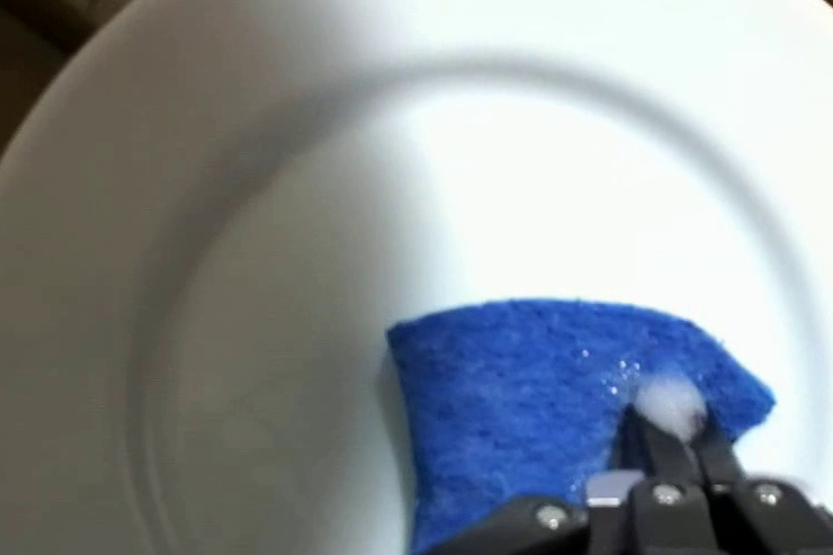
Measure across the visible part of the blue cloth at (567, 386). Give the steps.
True span ~ 6.7 cm
Edge pixels: (410, 439), (714, 338)
Span in the image = sqrt((714 - 410)**2 + (439 - 338)**2) = 320 px
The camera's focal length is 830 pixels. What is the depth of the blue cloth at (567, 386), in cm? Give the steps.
Distance from the camera = focal length * true span / span in the image = 830 * 6.7 / 320 = 17.4 cm
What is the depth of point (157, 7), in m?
0.173
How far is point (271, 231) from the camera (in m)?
0.168
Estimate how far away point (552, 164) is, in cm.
17.4
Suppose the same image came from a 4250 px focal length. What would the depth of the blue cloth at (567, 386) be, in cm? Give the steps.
Distance from the camera = focal length * true span / span in the image = 4250 * 6.7 / 320 = 89.0 cm
